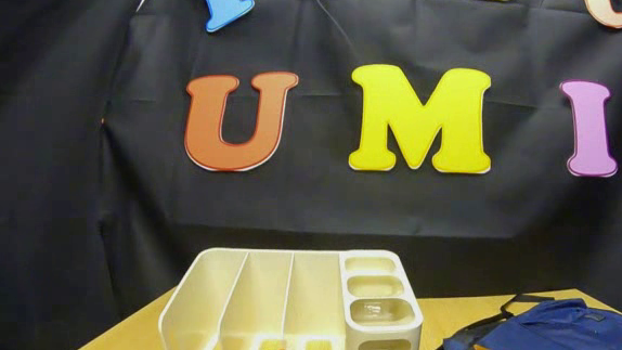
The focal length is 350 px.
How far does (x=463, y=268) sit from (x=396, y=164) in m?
0.33

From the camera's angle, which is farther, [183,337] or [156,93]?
[156,93]

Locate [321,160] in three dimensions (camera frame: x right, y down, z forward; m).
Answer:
(0.023, -0.037, 0.792)

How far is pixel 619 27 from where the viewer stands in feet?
2.01

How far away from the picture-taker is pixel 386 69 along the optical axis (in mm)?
786

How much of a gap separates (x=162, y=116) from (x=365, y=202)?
585 millimetres

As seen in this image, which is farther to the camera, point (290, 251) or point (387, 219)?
point (387, 219)

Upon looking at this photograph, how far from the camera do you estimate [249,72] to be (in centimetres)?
83.6

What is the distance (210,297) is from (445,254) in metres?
0.53

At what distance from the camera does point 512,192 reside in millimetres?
709

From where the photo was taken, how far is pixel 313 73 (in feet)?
2.68

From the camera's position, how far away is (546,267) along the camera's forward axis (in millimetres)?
685

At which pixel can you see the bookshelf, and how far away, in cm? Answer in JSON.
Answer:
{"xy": [296, 323], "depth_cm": 54.7}

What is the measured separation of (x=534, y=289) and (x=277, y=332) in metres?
0.66

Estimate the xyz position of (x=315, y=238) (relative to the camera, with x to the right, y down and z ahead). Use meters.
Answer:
(0.009, 0.166, 0.777)

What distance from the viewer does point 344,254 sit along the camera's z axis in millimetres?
541

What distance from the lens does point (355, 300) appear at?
0.41 m

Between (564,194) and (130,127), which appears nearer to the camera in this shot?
(564,194)
